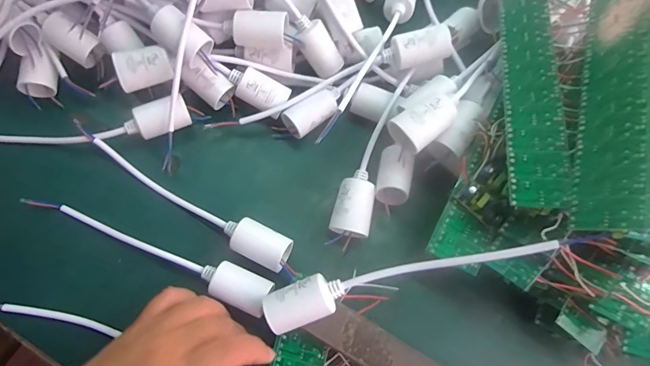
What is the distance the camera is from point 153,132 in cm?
34.0

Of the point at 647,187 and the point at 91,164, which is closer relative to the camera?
the point at 647,187

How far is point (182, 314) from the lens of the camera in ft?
0.860

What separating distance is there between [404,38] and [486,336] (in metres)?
0.247

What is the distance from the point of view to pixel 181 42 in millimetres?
308

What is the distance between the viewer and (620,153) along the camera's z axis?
0.838ft

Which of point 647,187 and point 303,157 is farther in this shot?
point 303,157

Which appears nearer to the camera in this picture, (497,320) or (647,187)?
(647,187)

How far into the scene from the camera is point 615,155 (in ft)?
0.843

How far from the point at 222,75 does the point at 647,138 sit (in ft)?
0.973

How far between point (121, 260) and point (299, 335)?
15.4cm

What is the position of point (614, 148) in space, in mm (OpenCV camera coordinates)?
(174, -21, 260)

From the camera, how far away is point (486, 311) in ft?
1.086

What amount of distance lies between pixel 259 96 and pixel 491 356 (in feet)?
0.931

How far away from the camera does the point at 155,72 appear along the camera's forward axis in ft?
1.063

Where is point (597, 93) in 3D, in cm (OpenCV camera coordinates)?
(18.1, -5.9, 28.8)

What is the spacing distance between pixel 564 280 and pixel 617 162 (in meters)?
0.086

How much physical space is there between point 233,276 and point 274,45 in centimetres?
19.7

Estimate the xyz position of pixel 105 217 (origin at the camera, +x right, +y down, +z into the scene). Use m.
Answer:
(-0.214, 0.034, 0.380)

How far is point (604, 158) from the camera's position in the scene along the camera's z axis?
26.0cm

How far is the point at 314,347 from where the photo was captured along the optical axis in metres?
0.293

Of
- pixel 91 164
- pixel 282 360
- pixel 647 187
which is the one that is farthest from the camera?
pixel 91 164

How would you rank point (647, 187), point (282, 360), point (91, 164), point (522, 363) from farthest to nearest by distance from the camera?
point (91, 164)
point (522, 363)
point (282, 360)
point (647, 187)
